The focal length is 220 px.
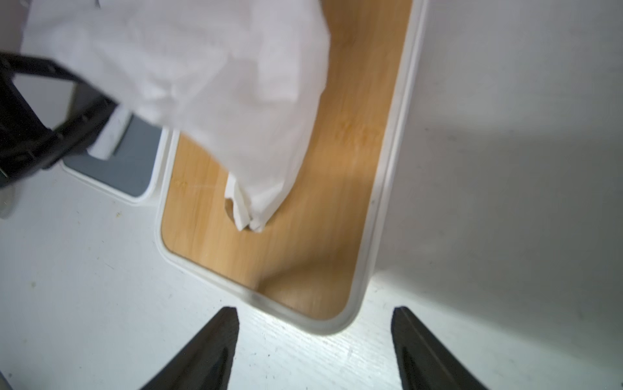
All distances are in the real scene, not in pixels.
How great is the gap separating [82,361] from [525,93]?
44.5cm

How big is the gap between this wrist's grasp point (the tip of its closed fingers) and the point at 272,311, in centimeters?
1.8

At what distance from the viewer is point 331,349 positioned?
145mm

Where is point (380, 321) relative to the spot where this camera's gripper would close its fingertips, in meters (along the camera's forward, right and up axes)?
(0.041, 0.042, -0.024)

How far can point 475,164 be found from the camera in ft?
0.411

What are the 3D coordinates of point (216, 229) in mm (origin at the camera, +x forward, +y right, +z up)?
(111, -48, -17)

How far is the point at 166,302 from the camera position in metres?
0.200

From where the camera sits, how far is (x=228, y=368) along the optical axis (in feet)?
0.286

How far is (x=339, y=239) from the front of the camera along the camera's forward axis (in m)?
0.089

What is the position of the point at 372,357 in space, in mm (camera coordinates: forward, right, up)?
(136, 38, -95)

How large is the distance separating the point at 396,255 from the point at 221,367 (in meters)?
0.105

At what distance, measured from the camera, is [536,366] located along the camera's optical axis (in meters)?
0.110

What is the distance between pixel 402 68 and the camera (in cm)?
8.4

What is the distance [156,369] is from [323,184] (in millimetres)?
236

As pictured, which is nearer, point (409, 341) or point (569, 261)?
point (409, 341)

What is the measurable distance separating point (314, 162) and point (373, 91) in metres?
0.035

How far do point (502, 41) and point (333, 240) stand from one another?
0.147 metres

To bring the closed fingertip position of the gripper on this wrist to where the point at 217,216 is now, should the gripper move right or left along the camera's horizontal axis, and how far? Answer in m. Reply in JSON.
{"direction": "left", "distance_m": 0.048}

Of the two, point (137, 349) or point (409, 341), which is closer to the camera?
point (409, 341)

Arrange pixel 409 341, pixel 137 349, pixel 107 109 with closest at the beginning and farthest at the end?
pixel 409 341, pixel 107 109, pixel 137 349

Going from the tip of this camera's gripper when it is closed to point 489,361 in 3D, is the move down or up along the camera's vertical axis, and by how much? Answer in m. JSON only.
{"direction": "down", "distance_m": 0.033}

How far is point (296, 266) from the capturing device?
9.4cm

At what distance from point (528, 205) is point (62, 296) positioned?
0.450 meters

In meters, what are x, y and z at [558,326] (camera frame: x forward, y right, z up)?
(0.108, 0.123, -0.062)

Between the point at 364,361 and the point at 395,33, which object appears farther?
the point at 364,361

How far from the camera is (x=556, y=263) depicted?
0.361 feet

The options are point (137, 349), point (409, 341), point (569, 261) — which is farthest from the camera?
point (137, 349)
